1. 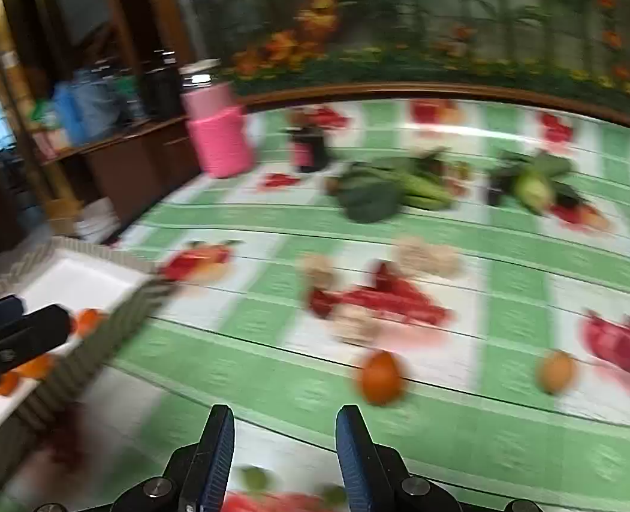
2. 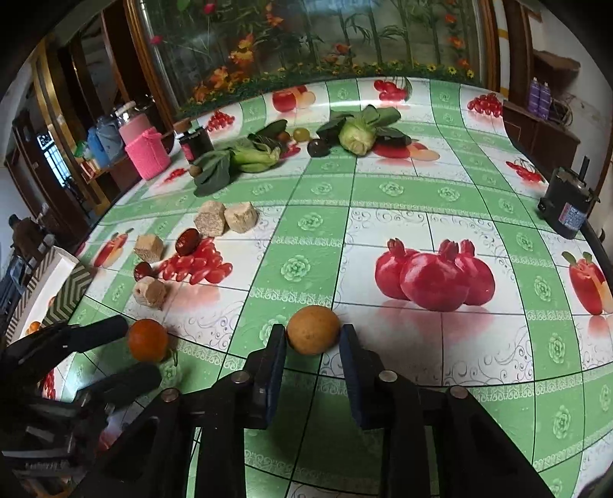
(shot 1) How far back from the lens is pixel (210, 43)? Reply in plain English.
In camera coordinates, pixel (210, 43) has a depth of 131.0 cm.
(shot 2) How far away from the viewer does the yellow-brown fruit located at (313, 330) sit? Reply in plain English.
From the lens, the yellow-brown fruit located at (313, 330) is about 11.1 cm away.
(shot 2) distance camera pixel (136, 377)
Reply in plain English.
The camera depth at pixel (136, 377) is 8.9 cm.
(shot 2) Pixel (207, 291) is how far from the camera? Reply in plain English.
The camera sees pixel (207, 291) at a depth of 16.9 cm.
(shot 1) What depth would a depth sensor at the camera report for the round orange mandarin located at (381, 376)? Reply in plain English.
The photo places the round orange mandarin located at (381, 376) at a depth of 19.1 cm.
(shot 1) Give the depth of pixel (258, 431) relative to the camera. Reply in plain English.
The depth of pixel (258, 431) is 19.7 cm.
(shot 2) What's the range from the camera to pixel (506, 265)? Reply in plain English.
Relative to the camera, pixel (506, 265) sits at a depth of 13.2 cm.
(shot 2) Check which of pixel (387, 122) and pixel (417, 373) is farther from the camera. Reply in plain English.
Of pixel (387, 122) and pixel (417, 373), the more distant from the viewpoint is pixel (387, 122).
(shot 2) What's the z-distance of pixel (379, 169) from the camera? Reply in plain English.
Measured from the camera, pixel (379, 169) is 23.5 cm away.
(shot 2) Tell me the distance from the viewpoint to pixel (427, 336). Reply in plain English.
In camera coordinates, pixel (427, 336) has a depth of 11.9 cm.
